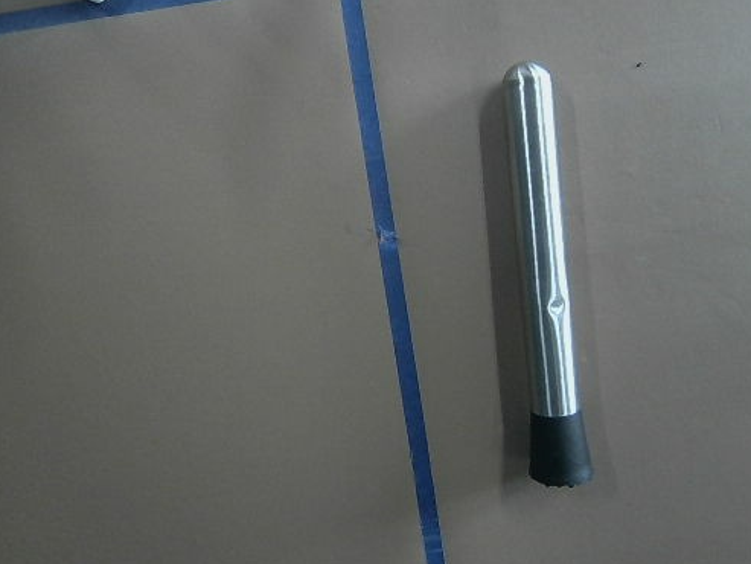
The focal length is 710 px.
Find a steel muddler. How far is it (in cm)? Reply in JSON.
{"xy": [547, 279], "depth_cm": 34.5}
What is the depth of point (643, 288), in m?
0.362
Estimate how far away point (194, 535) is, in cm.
37.9
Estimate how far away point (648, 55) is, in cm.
34.9
